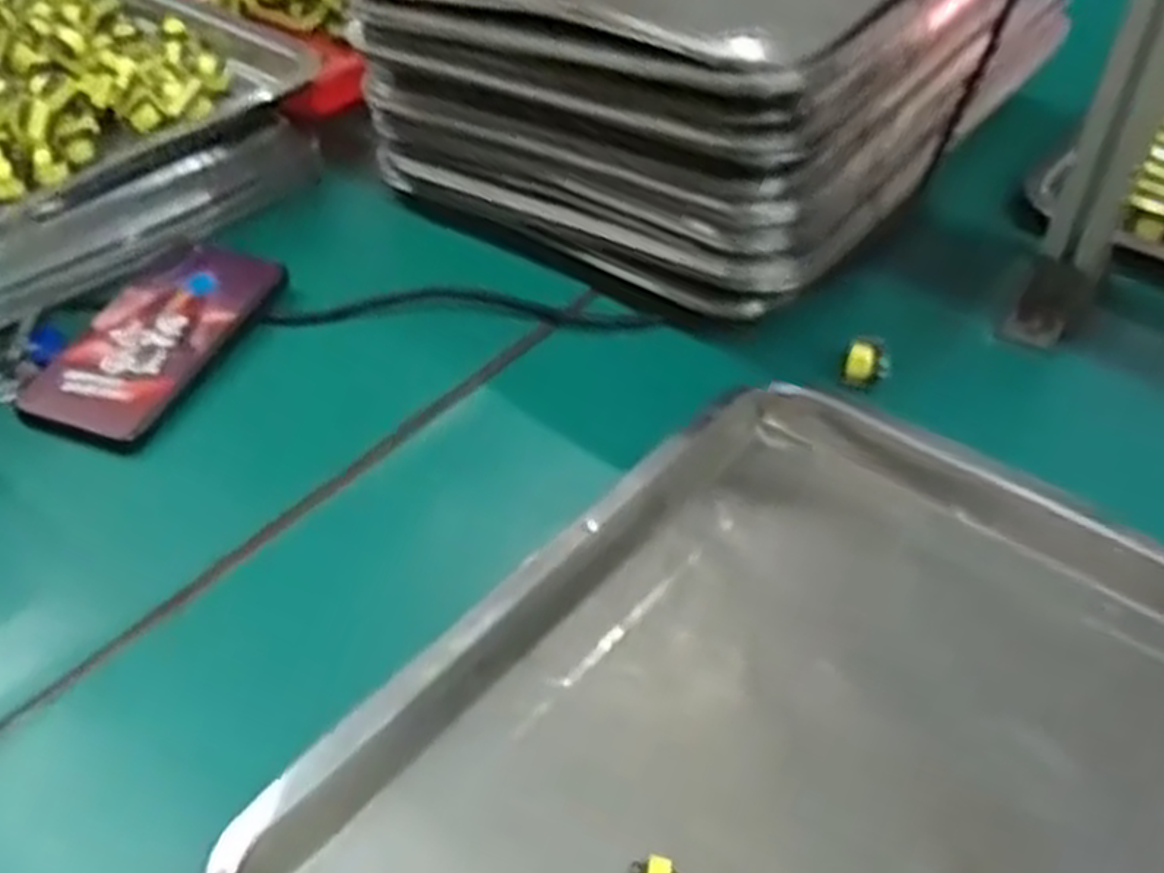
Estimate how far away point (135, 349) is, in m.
0.586
